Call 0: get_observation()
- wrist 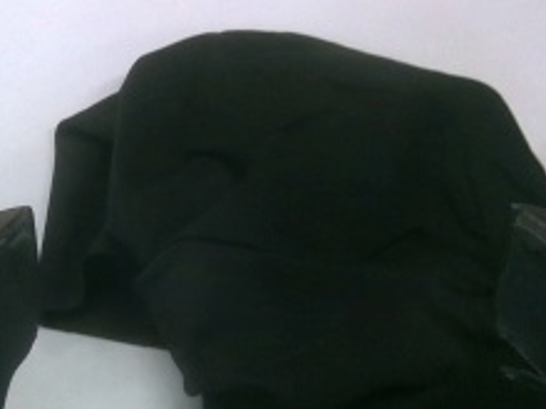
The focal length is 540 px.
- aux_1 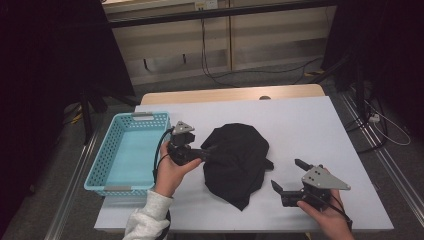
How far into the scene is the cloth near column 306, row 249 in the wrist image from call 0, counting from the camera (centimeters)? 20.8 cm.
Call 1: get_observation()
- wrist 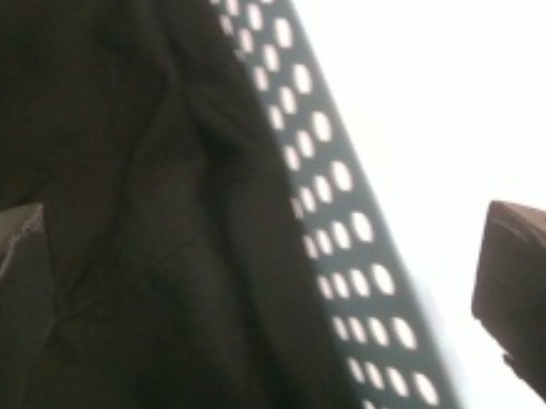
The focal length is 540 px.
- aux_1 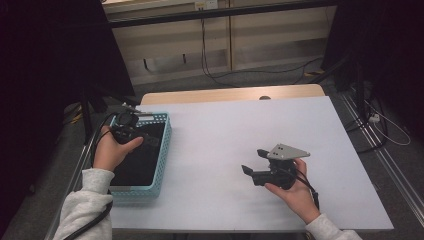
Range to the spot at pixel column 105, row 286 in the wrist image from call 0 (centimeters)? 20.2 cm.
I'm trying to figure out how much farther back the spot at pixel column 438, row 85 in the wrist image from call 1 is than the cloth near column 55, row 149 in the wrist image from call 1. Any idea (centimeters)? 5.9 cm.
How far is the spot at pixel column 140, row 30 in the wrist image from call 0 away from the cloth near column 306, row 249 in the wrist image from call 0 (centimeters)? 17.0 cm.
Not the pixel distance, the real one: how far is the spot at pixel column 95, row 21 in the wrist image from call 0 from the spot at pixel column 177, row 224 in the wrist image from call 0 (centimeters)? 15.5 cm.
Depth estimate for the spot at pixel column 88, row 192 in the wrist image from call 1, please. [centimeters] 18.5 cm.
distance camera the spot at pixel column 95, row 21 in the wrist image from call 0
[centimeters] 29.4 cm.
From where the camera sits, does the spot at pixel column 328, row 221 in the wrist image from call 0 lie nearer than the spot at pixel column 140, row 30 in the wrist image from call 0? Yes.
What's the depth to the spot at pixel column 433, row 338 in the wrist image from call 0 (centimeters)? 19.2 cm.
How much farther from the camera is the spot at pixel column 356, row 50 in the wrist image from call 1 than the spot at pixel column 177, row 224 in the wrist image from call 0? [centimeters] 3.2 cm.
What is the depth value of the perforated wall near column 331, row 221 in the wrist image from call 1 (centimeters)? 17.0 cm.
